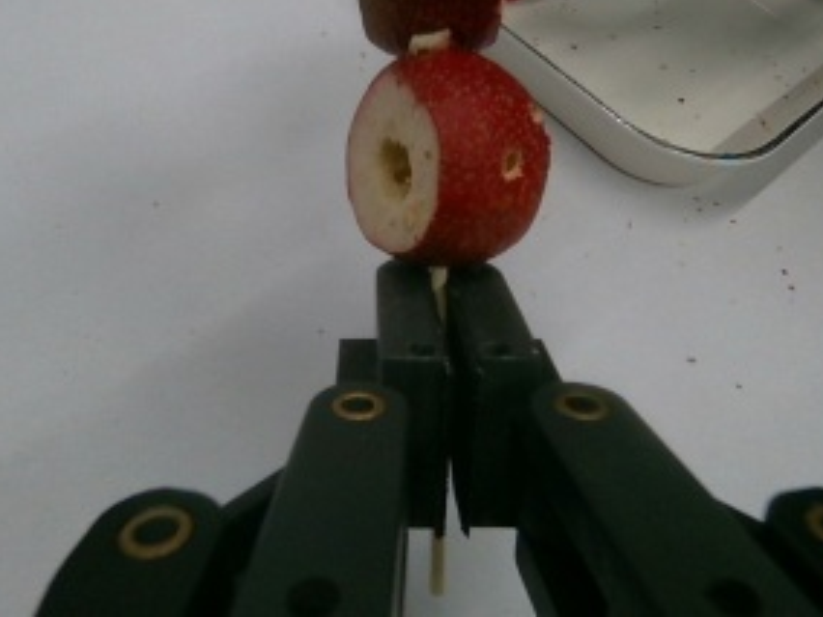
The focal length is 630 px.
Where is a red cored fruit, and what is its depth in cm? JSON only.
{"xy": [447, 143], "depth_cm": 7.0}
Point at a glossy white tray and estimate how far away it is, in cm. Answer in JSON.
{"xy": [699, 47], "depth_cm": 20.4}
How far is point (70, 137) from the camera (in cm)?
15.7
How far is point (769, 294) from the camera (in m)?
0.16
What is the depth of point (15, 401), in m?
0.12
